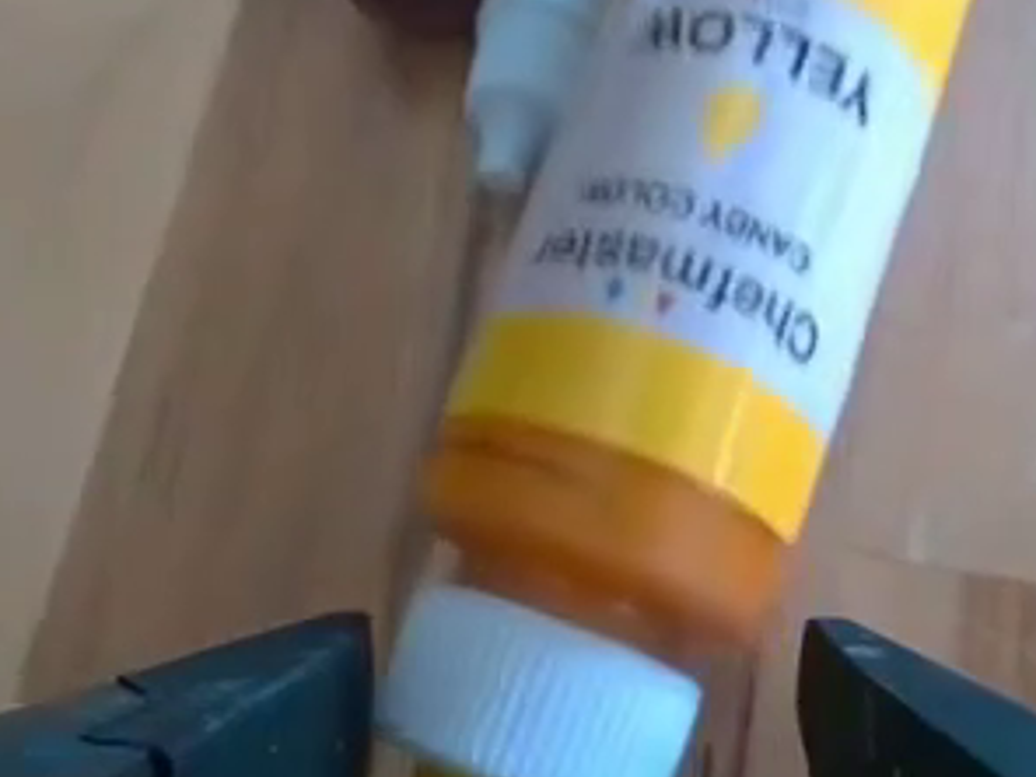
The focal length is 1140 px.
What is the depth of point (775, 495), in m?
0.094
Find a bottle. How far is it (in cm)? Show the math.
Position in the image: (649, 397)
Edges: (451, 390), (802, 511)
Span in pixels = √((802 − 451)² + (511 − 390)²) = 371 px
Physical span ≈ 3.2 cm
Depth = focal length × physical span / span in pixels = 1140 × 3.2 / 371 = 9.8 cm
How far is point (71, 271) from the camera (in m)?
0.151
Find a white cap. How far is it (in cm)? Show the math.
Position in the image: (523, 698)
Edges: (395, 653), (680, 761)
Span in pixels = √((680 − 395)² + (761 − 653)²) = 305 px
Physical span ≈ 2.6 cm
Depth = focal length × physical span / span in pixels = 1140 × 2.6 / 305 = 9.7 cm
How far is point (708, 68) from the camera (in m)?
0.104
